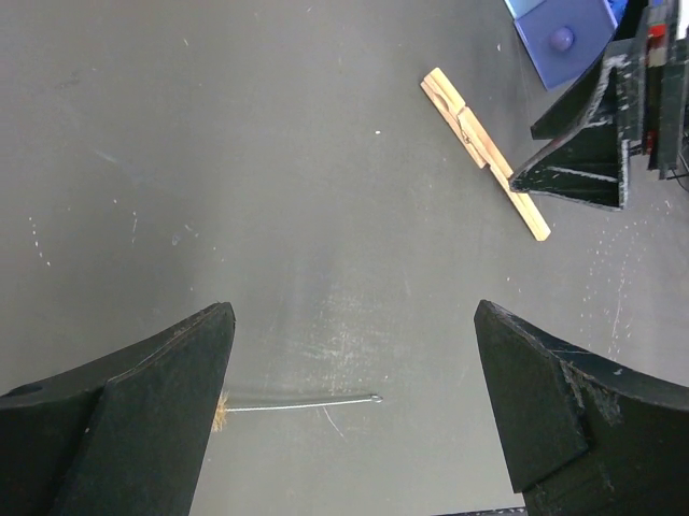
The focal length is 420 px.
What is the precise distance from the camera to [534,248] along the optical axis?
0.380 metres

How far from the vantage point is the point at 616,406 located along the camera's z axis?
68mm

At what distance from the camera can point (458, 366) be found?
33.7 cm

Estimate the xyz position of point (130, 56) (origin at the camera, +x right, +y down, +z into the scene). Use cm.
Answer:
(-13.4, -12.4, 25.4)

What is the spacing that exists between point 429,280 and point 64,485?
0.940 feet

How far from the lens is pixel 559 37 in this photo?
0.359 metres

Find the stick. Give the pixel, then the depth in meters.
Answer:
(484, 149), 0.345 meters

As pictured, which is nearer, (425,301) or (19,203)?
(19,203)

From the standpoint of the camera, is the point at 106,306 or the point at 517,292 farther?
the point at 517,292

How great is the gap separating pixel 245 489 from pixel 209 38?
29.4 centimetres

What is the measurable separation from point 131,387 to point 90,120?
0.221 metres

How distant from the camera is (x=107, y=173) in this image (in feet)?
0.804

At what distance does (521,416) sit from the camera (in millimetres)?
108

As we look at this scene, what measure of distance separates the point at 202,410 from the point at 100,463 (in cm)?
4.7

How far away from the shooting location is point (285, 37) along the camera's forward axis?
29.6cm

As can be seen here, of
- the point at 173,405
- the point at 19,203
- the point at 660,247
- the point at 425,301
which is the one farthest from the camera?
the point at 660,247

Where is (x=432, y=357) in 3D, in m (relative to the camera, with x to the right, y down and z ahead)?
(0.064, 0.077, 0.328)

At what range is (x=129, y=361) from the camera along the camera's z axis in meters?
0.091
